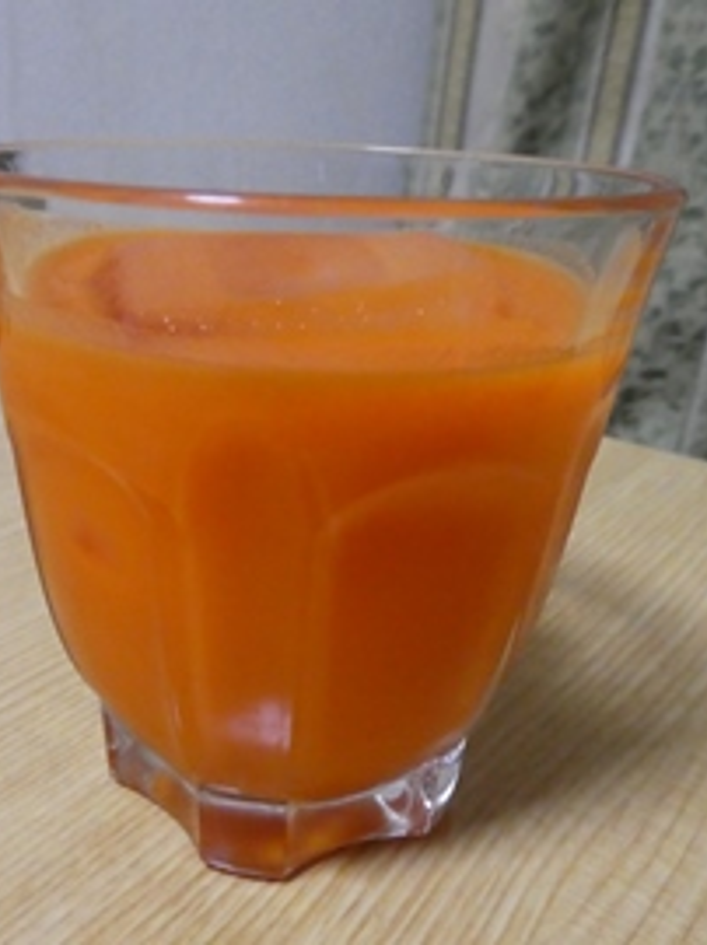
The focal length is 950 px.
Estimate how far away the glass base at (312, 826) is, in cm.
14.6
